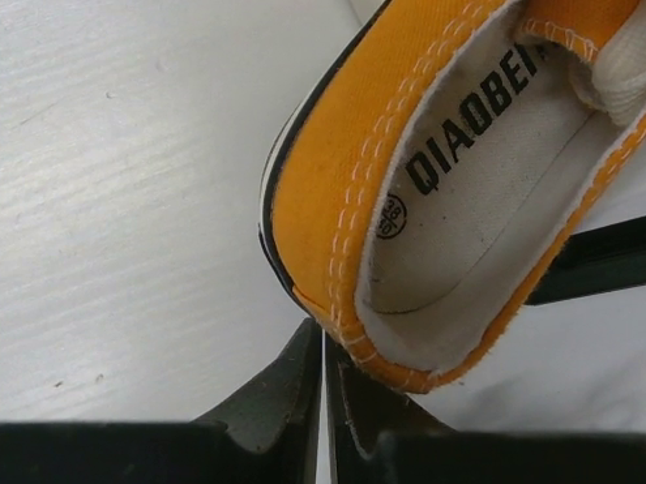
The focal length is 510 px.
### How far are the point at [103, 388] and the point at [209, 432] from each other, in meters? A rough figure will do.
Roughly 0.16 m

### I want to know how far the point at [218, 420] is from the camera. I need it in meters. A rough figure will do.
Roughly 0.07 m

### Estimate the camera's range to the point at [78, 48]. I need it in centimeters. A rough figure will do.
Roughly 15 cm

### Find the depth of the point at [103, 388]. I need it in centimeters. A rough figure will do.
Roughly 17 cm

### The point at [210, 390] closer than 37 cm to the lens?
Yes

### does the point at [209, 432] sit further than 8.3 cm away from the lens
No

